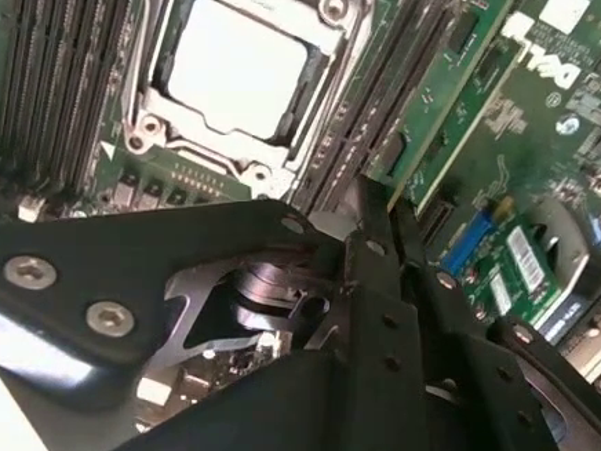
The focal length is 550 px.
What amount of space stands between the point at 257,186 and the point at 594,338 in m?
0.17

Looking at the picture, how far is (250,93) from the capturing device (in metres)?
0.20

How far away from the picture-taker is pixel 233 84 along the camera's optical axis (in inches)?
8.03

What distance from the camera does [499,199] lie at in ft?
0.73

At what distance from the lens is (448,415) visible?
0.292 ft

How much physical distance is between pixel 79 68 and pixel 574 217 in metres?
0.19

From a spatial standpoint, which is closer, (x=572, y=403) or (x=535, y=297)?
(x=572, y=403)

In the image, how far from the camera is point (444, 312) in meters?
0.12

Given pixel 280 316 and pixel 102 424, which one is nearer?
pixel 102 424

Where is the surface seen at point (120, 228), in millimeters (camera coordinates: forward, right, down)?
(93, -30, 1)

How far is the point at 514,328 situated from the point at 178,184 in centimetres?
15.7

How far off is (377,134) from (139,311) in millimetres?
147

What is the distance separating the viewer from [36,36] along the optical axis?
21.0 cm

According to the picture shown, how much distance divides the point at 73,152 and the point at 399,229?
14.9cm

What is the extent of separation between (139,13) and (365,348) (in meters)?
0.17

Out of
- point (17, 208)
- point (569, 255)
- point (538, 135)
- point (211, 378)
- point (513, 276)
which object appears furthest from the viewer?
point (211, 378)

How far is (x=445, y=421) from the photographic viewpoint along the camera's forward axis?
88mm

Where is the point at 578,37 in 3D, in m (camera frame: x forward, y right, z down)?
(0.188, 0.098, -0.067)

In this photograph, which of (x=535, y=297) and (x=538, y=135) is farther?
(x=538, y=135)

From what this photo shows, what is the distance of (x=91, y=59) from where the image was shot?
0.21 metres

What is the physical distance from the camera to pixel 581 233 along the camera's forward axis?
16.5cm

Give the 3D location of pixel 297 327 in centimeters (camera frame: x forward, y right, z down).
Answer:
(11.5, -0.1, 2.1)

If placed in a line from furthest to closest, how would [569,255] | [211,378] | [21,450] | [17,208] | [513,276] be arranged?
1. [211,378]
2. [17,208]
3. [513,276]
4. [569,255]
5. [21,450]
